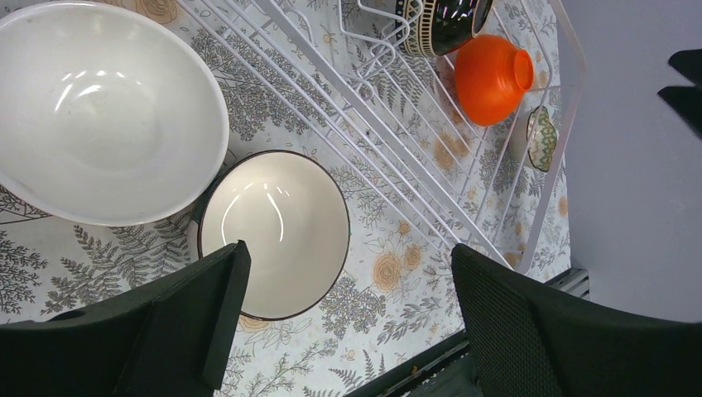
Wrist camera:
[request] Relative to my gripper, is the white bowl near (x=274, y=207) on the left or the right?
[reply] left
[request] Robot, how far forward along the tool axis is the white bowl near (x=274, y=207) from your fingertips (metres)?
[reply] ~0.106 m
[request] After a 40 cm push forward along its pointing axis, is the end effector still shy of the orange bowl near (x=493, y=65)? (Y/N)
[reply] N
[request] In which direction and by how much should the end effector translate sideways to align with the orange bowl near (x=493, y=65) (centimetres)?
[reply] 16.1 cm right
